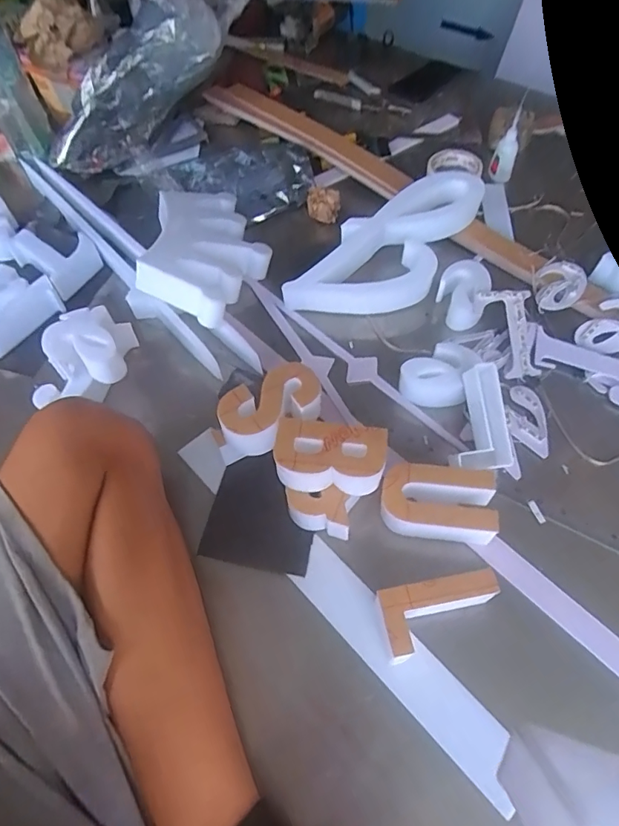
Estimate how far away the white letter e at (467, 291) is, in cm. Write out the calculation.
Edges: (463, 260), (463, 331)
Real size ≈ 9.6 cm
Apparent size = 331 - 260 = 71 px
Focal length ≈ 490 px
Depth = focal length · real size / apparent size = 490 · 9.6 / 71 = 66.3 cm
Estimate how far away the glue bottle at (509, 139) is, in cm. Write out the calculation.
Edges: (525, 90), (498, 183)
Real size ≈ 15.7 cm
Apparent size = √((525 - 498)² + (183 - 90)²) = 97 px
Depth = focal length · real size / apparent size = 490 · 15.7 / 97 = 79.3 cm
